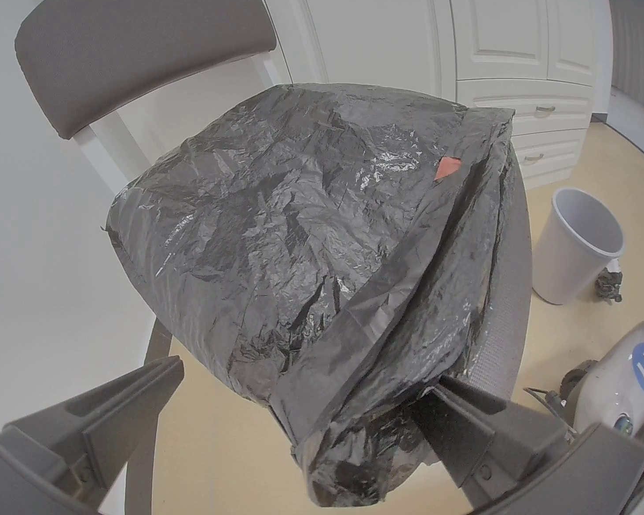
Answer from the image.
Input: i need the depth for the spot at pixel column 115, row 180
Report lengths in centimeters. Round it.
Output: Around 20 centimeters.
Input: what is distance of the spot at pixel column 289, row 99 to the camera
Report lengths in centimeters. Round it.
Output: Approximately 27 centimeters.
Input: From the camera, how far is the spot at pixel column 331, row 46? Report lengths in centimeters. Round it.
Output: 36 centimeters.
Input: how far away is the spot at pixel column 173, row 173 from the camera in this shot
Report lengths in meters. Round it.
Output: The depth is 0.20 meters.
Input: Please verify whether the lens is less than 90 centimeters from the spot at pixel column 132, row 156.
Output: Yes
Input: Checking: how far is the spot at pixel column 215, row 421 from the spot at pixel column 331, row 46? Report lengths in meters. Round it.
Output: Around 0.91 meters, point to point.
